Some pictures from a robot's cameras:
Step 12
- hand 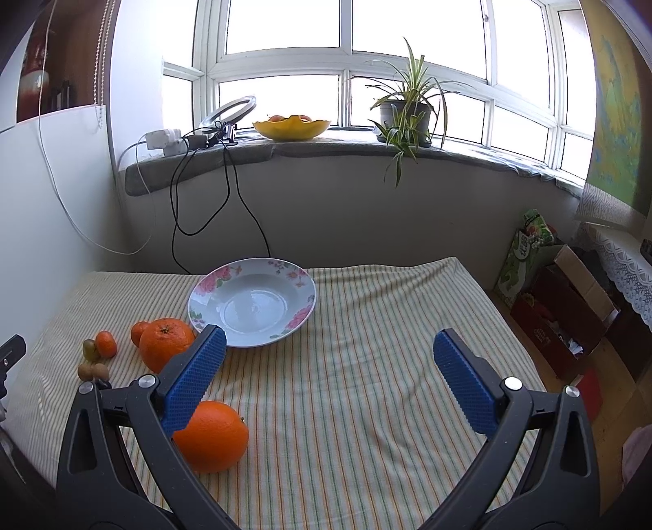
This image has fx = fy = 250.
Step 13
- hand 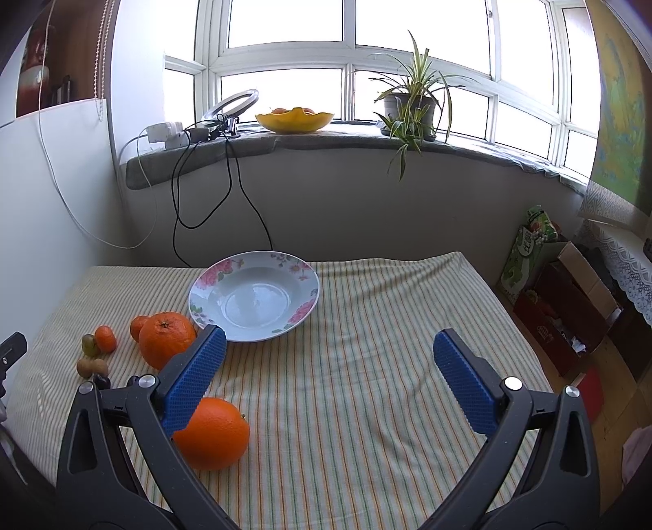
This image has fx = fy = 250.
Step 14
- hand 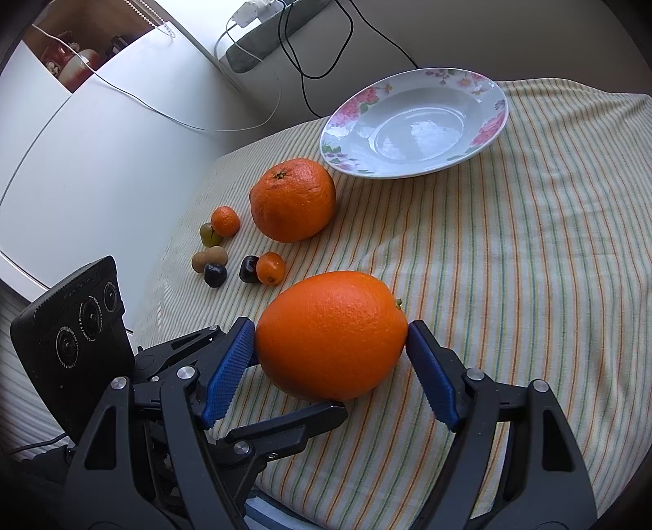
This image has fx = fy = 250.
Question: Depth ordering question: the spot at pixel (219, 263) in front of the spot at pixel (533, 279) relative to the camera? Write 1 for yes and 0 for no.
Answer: 0

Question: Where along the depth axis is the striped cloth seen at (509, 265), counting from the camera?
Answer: The depth is 116 millimetres.

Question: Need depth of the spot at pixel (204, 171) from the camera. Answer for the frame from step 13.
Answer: Looks like 500 millimetres.

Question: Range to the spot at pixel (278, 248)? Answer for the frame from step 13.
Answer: 628 millimetres from the camera.

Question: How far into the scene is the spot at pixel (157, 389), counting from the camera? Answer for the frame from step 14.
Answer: About 64 millimetres.

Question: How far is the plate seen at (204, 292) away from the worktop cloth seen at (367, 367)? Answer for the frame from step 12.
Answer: I get 247 millimetres.

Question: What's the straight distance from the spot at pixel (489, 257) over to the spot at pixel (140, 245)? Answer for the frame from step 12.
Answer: ~1069 millimetres

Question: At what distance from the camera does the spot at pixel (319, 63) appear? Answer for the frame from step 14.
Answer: 405 millimetres, roughly.

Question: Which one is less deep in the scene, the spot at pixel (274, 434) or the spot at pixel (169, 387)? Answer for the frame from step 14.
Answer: The closer one is the spot at pixel (169, 387).

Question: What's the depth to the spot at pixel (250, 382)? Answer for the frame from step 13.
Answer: The depth is 235 millimetres.

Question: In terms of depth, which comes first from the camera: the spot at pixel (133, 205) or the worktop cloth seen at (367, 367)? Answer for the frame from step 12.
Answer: The worktop cloth seen at (367, 367), I think.

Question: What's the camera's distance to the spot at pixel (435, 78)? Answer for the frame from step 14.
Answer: The depth is 199 millimetres.

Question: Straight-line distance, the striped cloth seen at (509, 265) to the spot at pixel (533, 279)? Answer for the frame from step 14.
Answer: My estimate is 18 millimetres.

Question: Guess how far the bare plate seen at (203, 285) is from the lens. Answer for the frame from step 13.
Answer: It's roughly 327 millimetres from the lens.

